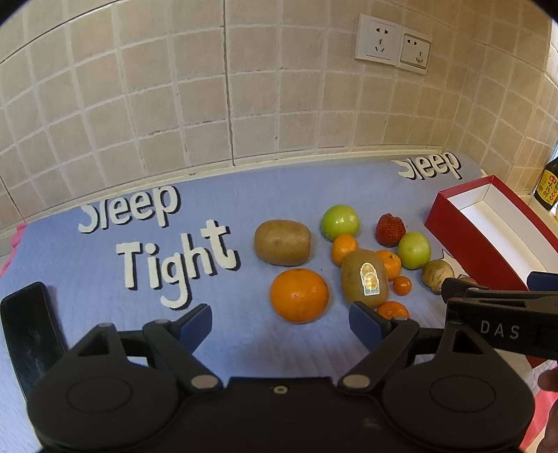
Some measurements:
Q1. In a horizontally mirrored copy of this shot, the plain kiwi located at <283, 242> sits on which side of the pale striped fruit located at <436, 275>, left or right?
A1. right

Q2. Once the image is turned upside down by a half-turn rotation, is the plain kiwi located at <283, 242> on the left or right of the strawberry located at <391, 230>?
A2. right

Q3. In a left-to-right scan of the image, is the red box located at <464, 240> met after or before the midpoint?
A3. after

